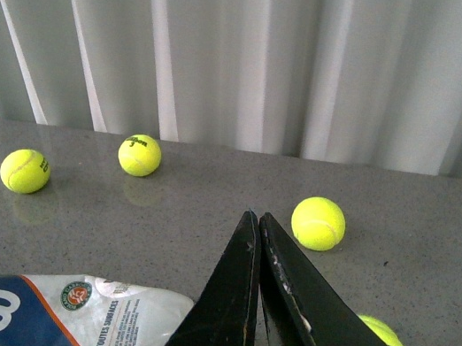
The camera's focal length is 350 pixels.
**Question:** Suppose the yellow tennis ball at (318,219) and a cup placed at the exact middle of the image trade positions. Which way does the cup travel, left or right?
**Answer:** right

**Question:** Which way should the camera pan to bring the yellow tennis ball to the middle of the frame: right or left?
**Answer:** right

